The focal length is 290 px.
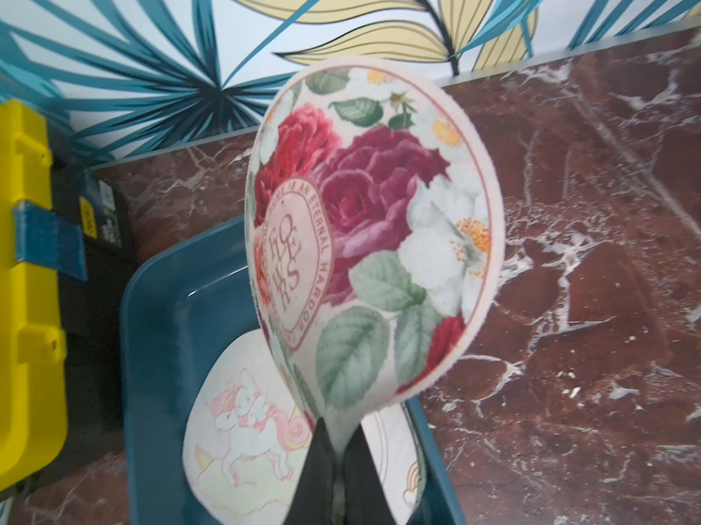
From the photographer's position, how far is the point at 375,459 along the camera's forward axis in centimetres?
26.6

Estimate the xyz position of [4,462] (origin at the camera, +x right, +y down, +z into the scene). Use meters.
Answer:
(-0.218, 0.118, 0.176)

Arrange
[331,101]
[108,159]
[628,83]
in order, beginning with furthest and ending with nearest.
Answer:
1. [108,159]
2. [628,83]
3. [331,101]

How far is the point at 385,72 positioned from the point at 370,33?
0.374m

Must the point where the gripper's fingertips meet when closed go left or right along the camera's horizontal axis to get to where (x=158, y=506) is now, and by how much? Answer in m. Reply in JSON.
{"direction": "left", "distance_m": 0.164}

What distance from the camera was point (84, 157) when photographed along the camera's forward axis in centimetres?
48.3

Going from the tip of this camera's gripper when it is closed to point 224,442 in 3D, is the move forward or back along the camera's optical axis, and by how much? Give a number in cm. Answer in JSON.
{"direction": "forward", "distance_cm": 19.5}

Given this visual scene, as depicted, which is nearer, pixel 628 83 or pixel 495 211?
pixel 495 211

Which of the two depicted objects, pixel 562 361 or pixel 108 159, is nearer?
pixel 562 361

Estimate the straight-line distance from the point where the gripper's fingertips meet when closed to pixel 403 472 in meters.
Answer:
0.203

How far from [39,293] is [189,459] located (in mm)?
198

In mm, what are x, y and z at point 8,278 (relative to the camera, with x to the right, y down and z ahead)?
(-272, 12, 222)

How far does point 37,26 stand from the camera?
12.59 inches

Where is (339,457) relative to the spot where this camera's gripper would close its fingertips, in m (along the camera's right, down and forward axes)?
(0.001, -0.003, -0.019)

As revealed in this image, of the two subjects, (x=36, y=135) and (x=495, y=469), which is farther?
(x=36, y=135)

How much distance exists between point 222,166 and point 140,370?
0.283 meters

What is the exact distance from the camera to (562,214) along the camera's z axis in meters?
0.352

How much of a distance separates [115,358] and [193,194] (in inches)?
9.28

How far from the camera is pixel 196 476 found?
0.944 feet

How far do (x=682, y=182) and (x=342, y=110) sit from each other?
0.452 m

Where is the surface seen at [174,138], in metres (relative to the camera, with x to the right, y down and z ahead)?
(-0.296, -0.195, 0.478)

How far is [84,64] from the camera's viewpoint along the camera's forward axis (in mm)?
361

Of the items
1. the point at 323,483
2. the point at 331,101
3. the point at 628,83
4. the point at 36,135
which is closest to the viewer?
the point at 323,483

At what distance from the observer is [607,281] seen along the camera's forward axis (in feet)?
1.060

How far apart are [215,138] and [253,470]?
43.4 cm

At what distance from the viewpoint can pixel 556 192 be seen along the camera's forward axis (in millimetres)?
363

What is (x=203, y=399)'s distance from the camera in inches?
12.49
